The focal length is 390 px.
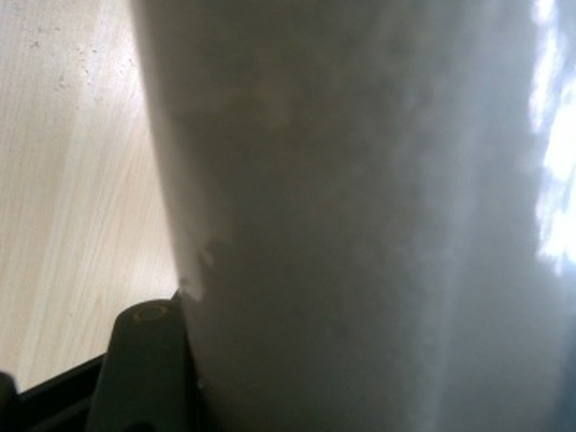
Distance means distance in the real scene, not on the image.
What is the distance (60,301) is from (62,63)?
0.091 metres

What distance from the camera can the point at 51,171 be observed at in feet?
0.458

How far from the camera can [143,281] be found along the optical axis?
191mm

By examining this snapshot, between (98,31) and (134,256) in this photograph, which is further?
(134,256)

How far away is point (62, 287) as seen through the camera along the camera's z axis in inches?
6.35

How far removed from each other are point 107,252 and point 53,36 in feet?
0.280

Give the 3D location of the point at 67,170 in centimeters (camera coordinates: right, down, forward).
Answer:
(-7.8, -1.6, 14.4)

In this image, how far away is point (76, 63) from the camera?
134mm

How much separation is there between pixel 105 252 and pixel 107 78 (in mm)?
72

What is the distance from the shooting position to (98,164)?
15.3 centimetres

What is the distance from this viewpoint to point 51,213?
14.6 cm

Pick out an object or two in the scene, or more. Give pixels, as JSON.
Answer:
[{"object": "bag", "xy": [369, 225]}]

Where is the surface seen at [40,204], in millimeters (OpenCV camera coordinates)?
(-85, -4, 142)

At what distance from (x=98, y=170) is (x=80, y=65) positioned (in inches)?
1.48

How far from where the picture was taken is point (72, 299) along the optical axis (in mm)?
167

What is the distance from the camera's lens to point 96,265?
171mm
